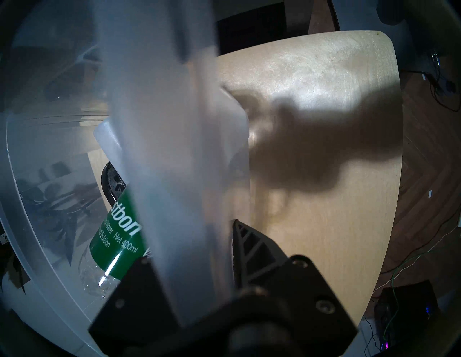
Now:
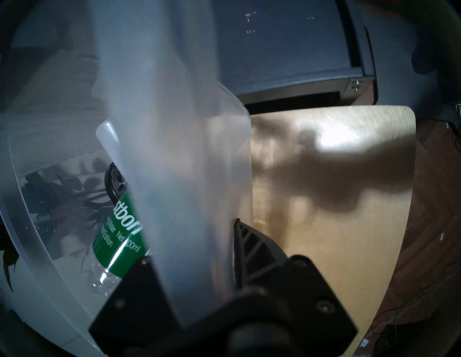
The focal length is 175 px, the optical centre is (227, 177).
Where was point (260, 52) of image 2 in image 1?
out of view
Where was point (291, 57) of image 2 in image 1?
out of view
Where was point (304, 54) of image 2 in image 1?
out of view
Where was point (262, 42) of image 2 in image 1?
out of view
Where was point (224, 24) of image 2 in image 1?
out of view
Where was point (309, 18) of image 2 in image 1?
out of view
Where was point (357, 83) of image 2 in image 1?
out of view
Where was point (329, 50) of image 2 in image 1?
out of view
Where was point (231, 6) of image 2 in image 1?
out of view
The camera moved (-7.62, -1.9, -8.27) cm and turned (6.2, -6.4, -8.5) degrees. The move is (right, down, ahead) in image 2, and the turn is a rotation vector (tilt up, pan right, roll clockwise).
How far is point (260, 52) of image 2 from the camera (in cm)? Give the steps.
In image 1: out of view, so can't triangulate
Estimated depth ≈ 26.1 cm
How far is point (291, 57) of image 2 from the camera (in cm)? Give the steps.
In image 1: out of view, so can't triangulate
Estimated depth ≈ 24.2 cm
